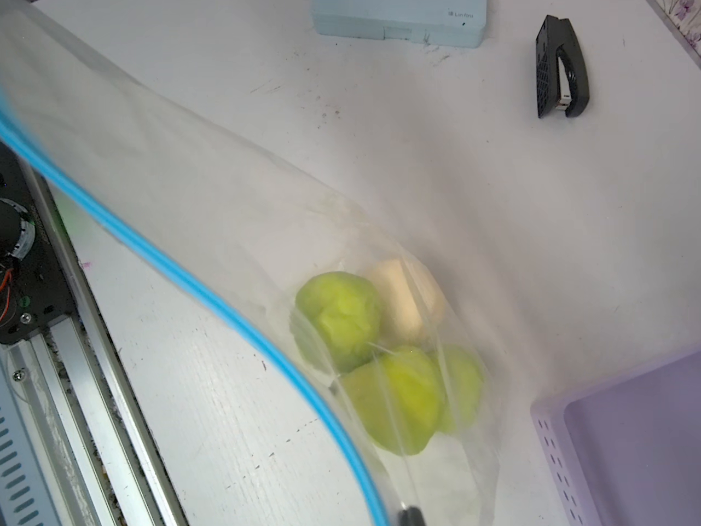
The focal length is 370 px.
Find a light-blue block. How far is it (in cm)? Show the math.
Position in the image: (432, 17)
Opposite edges: (313, 19), (485, 19)
Span in the image = 485 - 313 = 172 px
Actual span ≈ 19.7 cm
Depth = focal length × actual span / span in the image = 370 × 19.7 / 172 = 42.4 cm
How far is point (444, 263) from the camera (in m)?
0.384
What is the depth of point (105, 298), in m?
0.371
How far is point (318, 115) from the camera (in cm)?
41.6
